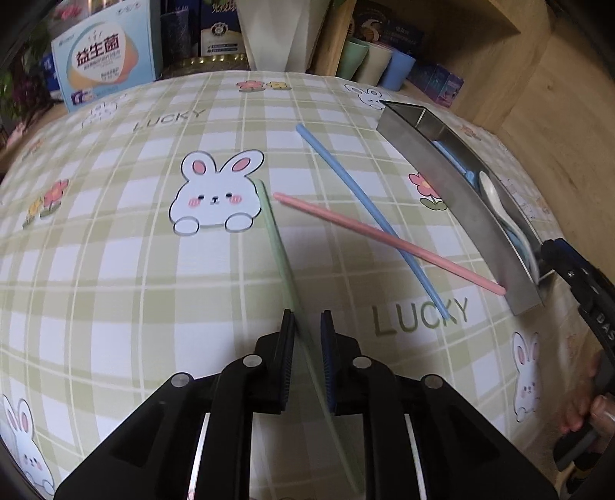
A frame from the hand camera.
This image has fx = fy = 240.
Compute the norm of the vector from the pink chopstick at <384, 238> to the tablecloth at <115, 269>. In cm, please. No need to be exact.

19cm

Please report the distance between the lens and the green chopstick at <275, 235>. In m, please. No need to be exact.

0.16m

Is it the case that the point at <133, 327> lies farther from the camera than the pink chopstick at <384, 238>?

nope

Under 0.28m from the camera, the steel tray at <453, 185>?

yep

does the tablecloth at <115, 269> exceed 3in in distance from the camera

yep

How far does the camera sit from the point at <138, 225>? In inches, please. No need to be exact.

6in

